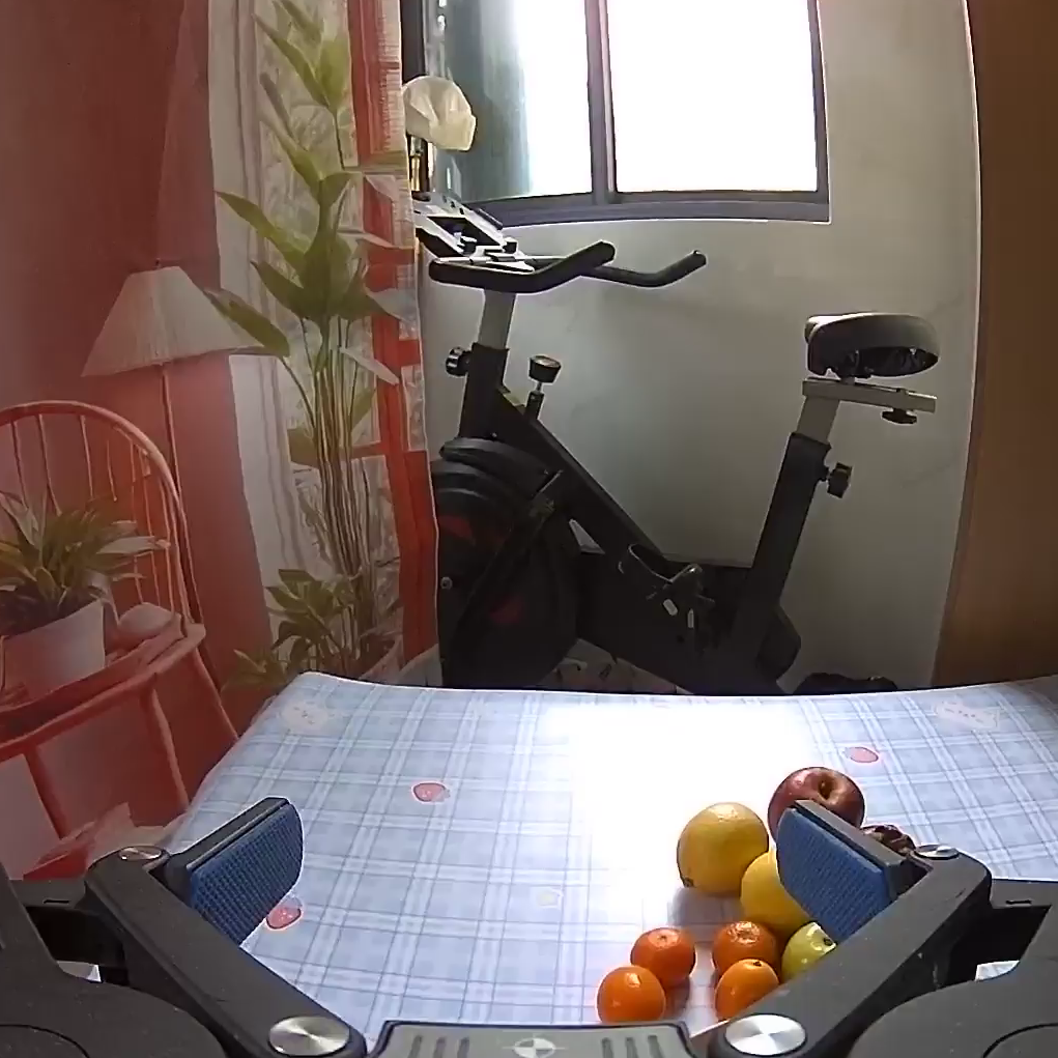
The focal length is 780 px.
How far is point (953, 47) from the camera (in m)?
0.947
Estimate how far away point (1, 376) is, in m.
0.659
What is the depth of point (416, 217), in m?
1.179
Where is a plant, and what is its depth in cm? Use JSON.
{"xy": [60, 561], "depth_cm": 77.7}
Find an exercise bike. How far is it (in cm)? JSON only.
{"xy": [520, 589], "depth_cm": 143.8}
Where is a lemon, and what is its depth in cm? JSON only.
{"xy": [721, 836], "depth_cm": 45.7}
